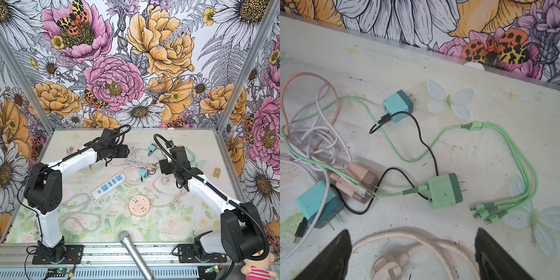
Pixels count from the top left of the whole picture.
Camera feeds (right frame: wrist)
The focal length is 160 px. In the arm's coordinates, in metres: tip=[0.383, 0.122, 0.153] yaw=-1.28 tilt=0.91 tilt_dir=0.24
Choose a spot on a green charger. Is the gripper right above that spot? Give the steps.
Green charger: pixel (445, 190)
Spot straight below the gripper: (405, 232)
Gap right in the image ≈ 0.055 m
Gap up in the image ≈ 0.049 m
Image right, in the arm's axes = (cos(yaw), sin(yaw)) = (cos(-1.28), sin(-1.28)) = (0.287, -0.958)
Image up, in the arm's axes = (-sin(yaw), cos(yaw)) = (0.958, 0.287)
Move = gap right × image right + gap up × image up = 0.055 × (0.287, -0.958) + 0.049 × (0.958, 0.287) = (0.063, -0.039) m
Target = tip + move = (0.383, 0.122) + (0.063, -0.039) = (0.446, 0.083) m
Distance to move = √(0.063² + (-0.039)²) = 0.074 m
Lined up (within 0.02 m)? 0.074 ≥ 0.02, so no
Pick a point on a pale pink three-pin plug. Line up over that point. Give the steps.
Pale pink three-pin plug: pixel (387, 269)
Spot straight below the gripper: (405, 232)
Gap right in the image ≈ -0.022 m
Gap up in the image ≈ -0.035 m
Image right, in the arm's axes = (cos(yaw), sin(yaw)) = (cos(-1.28), sin(-1.28)) = (0.287, -0.958)
Image up, in the arm's axes = (-sin(yaw), cos(yaw)) = (0.958, 0.287)
Move = gap right × image right + gap up × image up = -0.022 × (0.287, -0.958) + (-0.035) × (0.958, 0.287) = (-0.040, 0.011) m
Target = tip + move = (0.383, 0.122) + (-0.040, 0.011) = (0.343, 0.133) m
Distance to move = √((-0.040)² + 0.011²) = 0.041 m
Lined up before the move (within 0.02 m)? 0.041 ≥ 0.02, so no
